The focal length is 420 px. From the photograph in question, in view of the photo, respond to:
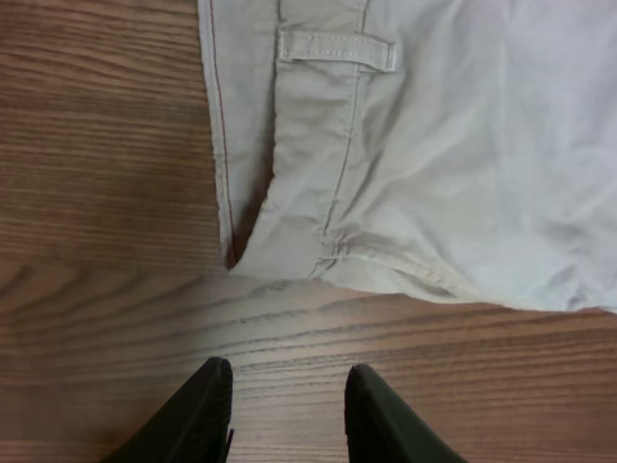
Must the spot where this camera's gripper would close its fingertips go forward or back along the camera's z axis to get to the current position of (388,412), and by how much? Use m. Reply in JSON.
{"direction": "back", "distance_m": 0.026}

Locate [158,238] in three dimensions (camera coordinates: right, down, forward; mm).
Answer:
(-81, 4, 221)

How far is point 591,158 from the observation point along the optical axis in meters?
0.21

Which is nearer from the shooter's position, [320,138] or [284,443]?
[320,138]

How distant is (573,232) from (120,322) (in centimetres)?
24.5

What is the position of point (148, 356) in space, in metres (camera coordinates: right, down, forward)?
(-0.095, 0.074, 0.243)

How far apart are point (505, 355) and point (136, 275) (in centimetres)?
23.1

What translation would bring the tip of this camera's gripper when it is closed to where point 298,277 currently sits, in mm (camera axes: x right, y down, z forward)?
(0, -11, 113)

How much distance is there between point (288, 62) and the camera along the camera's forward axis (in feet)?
0.60

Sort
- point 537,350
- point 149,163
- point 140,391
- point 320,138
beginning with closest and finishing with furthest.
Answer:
point 320,138, point 149,163, point 140,391, point 537,350

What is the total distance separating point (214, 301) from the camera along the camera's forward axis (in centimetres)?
23.6

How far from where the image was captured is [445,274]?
21.9cm

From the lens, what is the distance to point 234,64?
0.20m

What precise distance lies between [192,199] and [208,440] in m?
0.16

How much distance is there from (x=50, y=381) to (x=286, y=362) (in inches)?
5.55

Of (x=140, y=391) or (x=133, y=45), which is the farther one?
(x=140, y=391)

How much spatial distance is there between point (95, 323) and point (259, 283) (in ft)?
0.32

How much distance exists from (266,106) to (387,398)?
15.6cm

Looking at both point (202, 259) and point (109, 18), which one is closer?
point (109, 18)

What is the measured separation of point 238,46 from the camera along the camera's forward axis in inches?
7.58

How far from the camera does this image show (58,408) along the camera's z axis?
0.810 feet

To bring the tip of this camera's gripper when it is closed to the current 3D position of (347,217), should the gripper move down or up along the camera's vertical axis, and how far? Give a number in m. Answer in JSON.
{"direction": "up", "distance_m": 0.041}

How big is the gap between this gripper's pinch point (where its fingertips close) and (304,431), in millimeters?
201

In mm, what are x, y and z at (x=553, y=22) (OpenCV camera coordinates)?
(111, -95, 192)

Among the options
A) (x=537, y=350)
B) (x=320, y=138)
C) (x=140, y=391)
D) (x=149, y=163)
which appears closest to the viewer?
(x=320, y=138)

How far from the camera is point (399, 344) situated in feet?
0.85

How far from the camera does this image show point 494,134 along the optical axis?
0.634 ft
